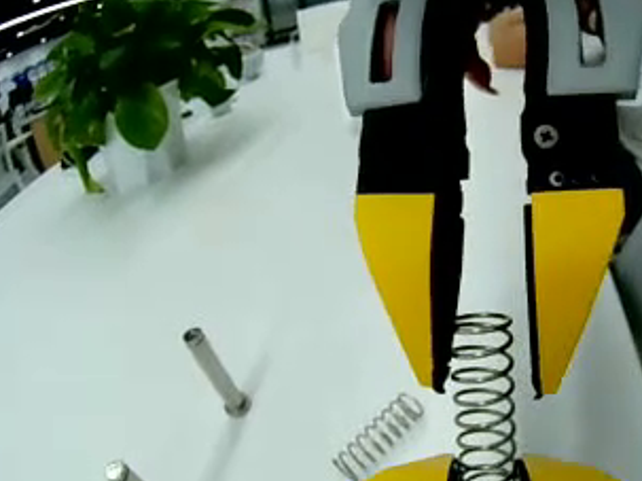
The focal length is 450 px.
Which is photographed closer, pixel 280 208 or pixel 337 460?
pixel 337 460

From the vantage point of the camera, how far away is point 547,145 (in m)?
0.086

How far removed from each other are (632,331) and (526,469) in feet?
0.637

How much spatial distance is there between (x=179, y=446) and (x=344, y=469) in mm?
107

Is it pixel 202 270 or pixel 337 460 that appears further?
pixel 202 270

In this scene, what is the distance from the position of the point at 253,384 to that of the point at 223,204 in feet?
0.913

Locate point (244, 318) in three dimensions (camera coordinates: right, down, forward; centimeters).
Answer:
(-5.8, 5.5, 32.2)

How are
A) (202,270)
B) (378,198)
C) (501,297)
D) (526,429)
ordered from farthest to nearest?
(202,270) → (501,297) → (526,429) → (378,198)

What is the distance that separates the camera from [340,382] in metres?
0.249

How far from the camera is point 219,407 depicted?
257mm

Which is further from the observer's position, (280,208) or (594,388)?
(280,208)

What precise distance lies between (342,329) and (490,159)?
0.869ft

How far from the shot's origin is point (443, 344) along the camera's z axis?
0.333ft

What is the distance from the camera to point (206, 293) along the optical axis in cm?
36.4

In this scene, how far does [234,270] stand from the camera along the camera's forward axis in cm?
38.1

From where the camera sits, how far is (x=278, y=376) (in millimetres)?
266

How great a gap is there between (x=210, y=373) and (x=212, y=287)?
0.142 meters

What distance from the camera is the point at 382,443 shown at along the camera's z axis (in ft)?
0.666

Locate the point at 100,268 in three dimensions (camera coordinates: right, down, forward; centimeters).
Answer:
(-25.4, 2.8, 46.3)

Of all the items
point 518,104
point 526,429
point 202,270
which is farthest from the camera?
point 518,104

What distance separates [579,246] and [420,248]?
0.036m

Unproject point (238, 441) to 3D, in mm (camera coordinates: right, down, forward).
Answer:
(-53, 108, 232)

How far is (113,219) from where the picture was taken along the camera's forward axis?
1.882ft
